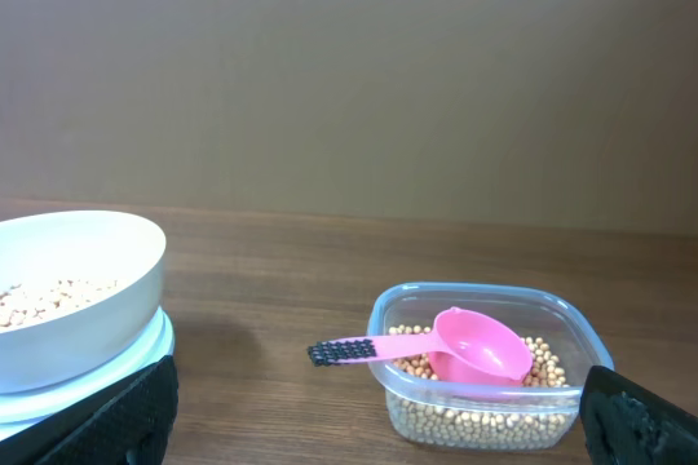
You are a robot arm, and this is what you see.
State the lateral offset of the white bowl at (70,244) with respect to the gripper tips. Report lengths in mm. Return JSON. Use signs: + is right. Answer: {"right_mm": -269}
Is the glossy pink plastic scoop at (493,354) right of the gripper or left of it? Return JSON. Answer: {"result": "right"}
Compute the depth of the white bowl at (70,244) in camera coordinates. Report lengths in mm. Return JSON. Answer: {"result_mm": 358}
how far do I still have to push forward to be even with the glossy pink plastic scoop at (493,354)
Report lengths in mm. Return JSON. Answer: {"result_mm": 177}
